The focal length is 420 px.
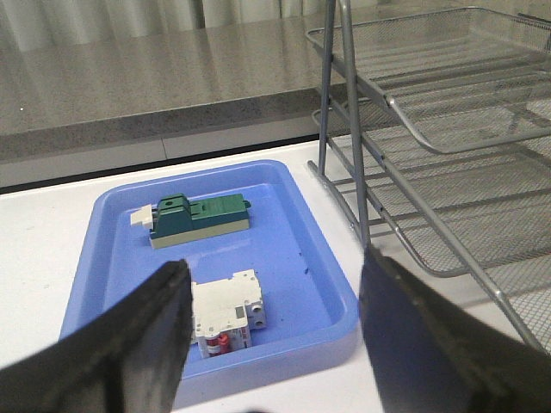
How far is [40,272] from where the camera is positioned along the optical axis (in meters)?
0.499

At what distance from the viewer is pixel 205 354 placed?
36.2cm

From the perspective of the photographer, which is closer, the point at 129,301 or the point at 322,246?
the point at 129,301

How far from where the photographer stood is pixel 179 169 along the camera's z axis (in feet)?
2.247

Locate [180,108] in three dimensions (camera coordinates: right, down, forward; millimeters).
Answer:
(-149, -122, 657)

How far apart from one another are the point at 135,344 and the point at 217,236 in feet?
1.456

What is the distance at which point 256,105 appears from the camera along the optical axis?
0.680 metres

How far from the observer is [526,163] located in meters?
0.551

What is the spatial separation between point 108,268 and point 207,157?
285 mm

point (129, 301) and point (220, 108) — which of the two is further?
point (220, 108)

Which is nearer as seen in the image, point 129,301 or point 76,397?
point 76,397

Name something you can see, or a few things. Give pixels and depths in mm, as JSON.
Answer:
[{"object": "blue tray", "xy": [323, 267], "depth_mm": 418}, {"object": "green-topped block", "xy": [194, 219], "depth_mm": 502}, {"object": "white terminal block", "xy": [225, 311], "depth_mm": 368}]

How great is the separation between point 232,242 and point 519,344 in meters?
0.446

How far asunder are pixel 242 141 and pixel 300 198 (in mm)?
229

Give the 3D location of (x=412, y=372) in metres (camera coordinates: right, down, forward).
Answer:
(0.027, 0.037, 0.085)

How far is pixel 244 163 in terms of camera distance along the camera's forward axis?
0.617m

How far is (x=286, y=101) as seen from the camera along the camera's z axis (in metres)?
0.686

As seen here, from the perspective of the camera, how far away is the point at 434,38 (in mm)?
628
